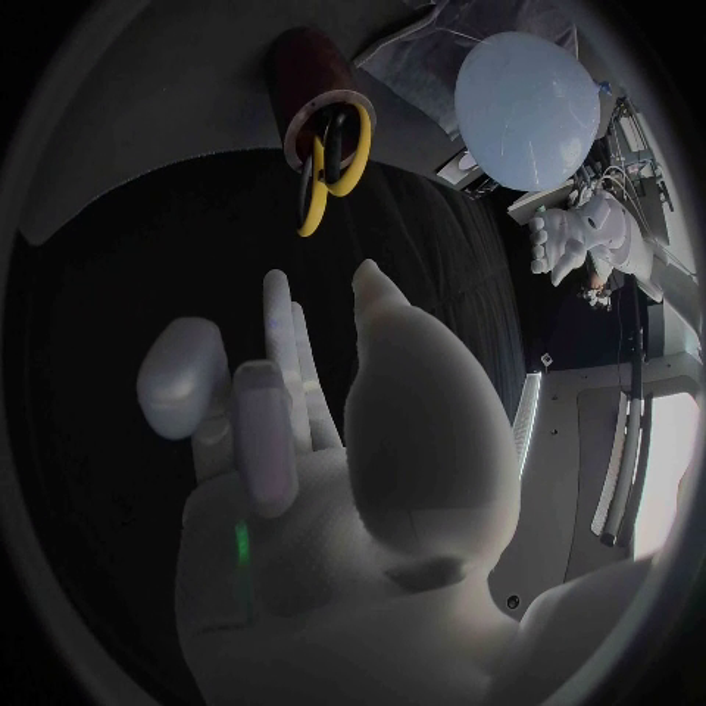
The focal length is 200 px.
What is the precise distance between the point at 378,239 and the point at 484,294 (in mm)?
1129

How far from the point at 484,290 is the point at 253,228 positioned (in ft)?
5.32

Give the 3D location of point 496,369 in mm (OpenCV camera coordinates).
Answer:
(1246, 118, 1388)

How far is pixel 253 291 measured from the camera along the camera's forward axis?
1.581 ft

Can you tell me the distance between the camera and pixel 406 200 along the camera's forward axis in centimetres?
87.6

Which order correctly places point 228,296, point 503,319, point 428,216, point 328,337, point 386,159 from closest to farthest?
point 386,159
point 228,296
point 328,337
point 428,216
point 503,319

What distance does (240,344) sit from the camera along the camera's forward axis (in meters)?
0.46

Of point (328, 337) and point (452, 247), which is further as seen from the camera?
point (452, 247)

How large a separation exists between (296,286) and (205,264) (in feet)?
0.85

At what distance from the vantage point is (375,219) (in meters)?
0.75

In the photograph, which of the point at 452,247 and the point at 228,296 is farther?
the point at 452,247

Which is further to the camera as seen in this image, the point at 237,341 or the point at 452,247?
the point at 452,247

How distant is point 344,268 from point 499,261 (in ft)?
6.95

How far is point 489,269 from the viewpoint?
1.48m

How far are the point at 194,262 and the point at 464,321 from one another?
1.30 m

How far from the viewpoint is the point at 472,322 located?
1.17m

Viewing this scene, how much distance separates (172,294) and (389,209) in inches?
33.42

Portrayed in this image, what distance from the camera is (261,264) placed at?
19.44 inches

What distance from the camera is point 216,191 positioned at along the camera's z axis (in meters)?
0.42

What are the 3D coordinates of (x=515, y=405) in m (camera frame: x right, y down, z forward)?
(1.877, 0.475, 1.721)

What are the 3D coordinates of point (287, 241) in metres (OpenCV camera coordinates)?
(-0.179, -0.262, 0.537)

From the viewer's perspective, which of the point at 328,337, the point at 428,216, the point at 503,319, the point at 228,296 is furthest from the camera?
the point at 503,319

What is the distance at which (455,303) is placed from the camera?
3.416 feet
